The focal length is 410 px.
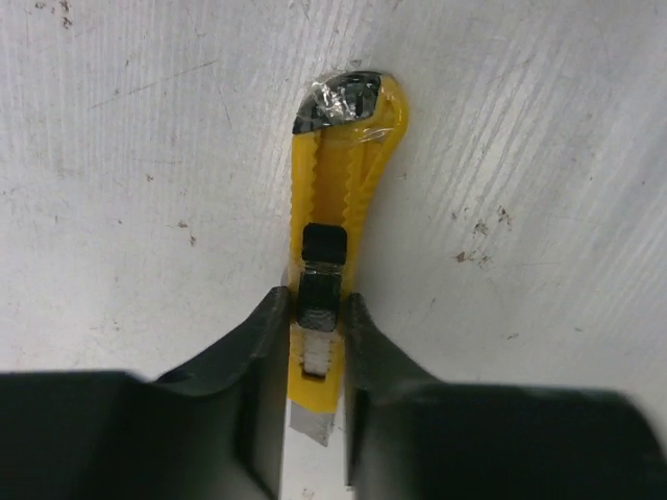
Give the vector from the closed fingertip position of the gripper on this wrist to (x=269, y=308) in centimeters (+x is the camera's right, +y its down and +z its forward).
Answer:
(-1.3, -0.1, -2.8)

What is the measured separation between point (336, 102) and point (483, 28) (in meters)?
0.04

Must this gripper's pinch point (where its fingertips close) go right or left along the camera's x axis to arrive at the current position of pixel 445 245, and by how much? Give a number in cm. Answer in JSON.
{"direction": "right", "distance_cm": 4.3}

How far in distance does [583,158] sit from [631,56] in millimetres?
27

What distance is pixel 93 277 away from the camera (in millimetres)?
163

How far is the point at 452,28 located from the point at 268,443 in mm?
112

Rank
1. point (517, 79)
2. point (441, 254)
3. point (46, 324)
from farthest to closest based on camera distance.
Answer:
point (46, 324) > point (441, 254) > point (517, 79)

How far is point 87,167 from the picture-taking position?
143 mm

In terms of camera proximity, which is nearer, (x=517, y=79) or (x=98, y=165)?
(x=517, y=79)

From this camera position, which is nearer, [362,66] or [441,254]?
[362,66]

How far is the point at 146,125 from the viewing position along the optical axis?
5.26 inches

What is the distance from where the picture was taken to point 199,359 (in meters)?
0.08

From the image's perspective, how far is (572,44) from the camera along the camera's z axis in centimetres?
10.7

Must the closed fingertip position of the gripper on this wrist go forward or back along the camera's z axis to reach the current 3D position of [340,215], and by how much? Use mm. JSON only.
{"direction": "back", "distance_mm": 21}

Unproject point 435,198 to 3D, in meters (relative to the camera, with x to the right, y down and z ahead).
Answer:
(0.033, -0.018, 0.130)

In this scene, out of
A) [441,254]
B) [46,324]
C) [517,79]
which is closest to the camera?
[517,79]

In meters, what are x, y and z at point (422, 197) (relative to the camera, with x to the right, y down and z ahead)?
(0.029, -0.018, 0.130)

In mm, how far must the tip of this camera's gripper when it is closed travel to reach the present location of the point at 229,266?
35

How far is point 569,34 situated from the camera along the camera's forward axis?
0.348ft

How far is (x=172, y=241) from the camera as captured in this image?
15.1 centimetres

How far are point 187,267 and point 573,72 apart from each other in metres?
0.14

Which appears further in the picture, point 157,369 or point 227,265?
point 157,369

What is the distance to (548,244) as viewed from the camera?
130 millimetres

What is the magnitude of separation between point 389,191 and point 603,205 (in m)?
0.07

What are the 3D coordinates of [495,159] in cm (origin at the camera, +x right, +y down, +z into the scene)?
(4.9, -2.8, 12.2)

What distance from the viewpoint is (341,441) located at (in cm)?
18.2

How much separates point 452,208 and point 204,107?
0.09 m
